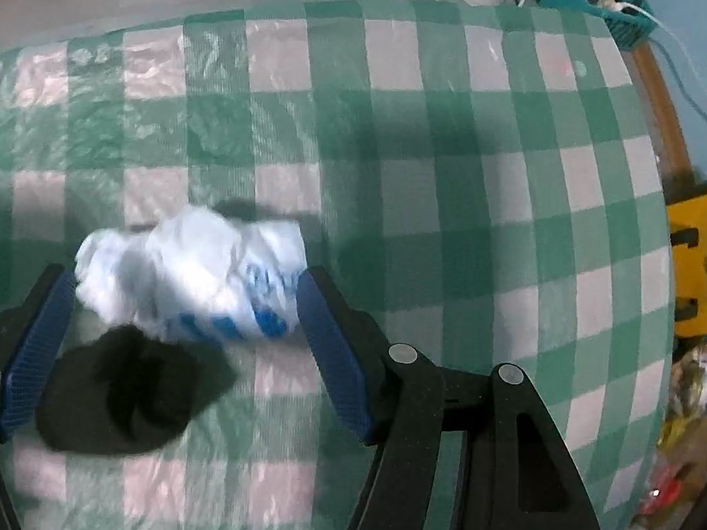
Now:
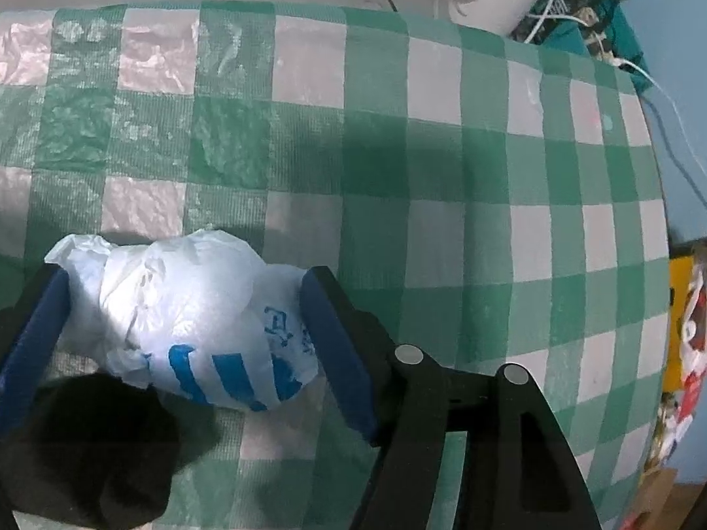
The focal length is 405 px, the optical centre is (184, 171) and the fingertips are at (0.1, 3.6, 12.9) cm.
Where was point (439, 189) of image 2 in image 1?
[408, 147]
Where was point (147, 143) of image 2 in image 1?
[154, 138]
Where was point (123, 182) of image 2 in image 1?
[138, 171]
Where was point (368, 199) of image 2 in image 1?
[342, 162]
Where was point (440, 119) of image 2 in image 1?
[402, 87]
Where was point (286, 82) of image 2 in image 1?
[261, 75]
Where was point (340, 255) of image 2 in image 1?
[322, 212]
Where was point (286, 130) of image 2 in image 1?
[265, 114]
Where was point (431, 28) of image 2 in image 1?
[386, 8]
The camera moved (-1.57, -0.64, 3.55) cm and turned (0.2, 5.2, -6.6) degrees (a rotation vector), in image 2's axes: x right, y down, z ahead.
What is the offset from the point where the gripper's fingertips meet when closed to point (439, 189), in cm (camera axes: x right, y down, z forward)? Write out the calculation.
In image 1: (408, 147)
Lens distortion: too large to triangulate
Estimated depth ≈ 14.6 cm
Right of the camera ≈ 10.7 cm
Down from the camera ≈ 0.8 cm
Offset = (right, down, depth) − fingertips = (10.7, 0.8, 14.6) − (0.1, 3.6, 12.9) = (10.6, -2.8, 1.7) cm
Between the fingers? no
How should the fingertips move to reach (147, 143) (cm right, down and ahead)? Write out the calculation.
In image 1: (154, 138)
Lens distortion: small
Without the rotation = (154, 138) rotated by (-0.2, -5.2, 6.6) degrees = (121, 134)
Parallax in x = 121 − 147 = -26 px
Pixels from centre = 121 − 184 = -63 px
Depth = (focal length × move right − pixels from centre × move ahead) ÷ parallax = (405 × (-1.57) − (-63) × 3.55) ÷ (-26) = (-635.85 − (-223.65)) ÷ (-26) = -412.2 ÷ (-26) = 15.9 cm
Right of the camera = (x − centre x) × depth ÷ focal length = (147 − 184) × 15.9 ÷ 405 = -1.5 cm
Down from the camera = (y − centre y) × depth ÷ focal length = (143 − 171) × 15.9 ÷ 405 = -1.1 cm
Offset = (right, down, depth) − fingertips = (-1.5, -1.1, 15.9) − (0.1, 3.6, 12.9) = (-1.6, -4.7, 3.0) cm
Between the fingers? no
